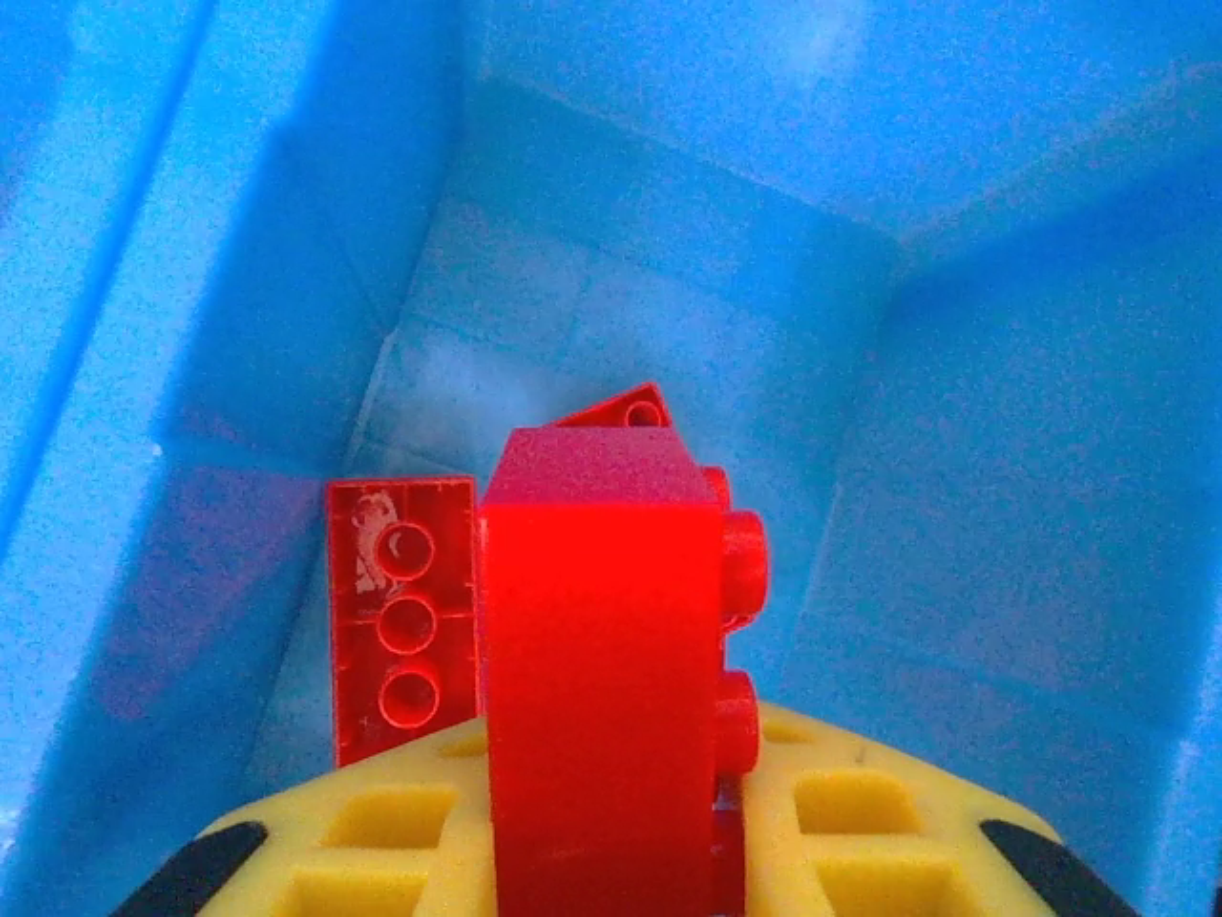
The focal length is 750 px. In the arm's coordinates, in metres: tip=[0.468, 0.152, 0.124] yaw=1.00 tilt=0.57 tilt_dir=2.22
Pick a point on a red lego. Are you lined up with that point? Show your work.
Red lego: at (602, 667)
Spot straight below the gripper: (621, 741)
Error right in the image ≈ -0.009 m
Error up in the image ≈ 0.016 m
Image right, in the arm's axes = (cos(yaw), sin(yaw)) = (cos(1.00), sin(1.00)) = (0.540, 0.841)
Image up, in the arm's axes = (-sin(yaw), cos(yaw)) = (-0.841, 0.540)
Move = error right · image right + error up · image up = -0.009 · (0.540, 0.841) + 0.016 · (-0.841, 0.540) = (-0.018, 0.001) m
Target = tip + move = (0.468, 0.152) + (-0.018, 0.001) = (0.450, 0.153) m
Length of the move = √((-0.018)² + 0.001²) = 0.018 m
Lined up (within 0.02 m)? 0.018 < 0.02, so yes
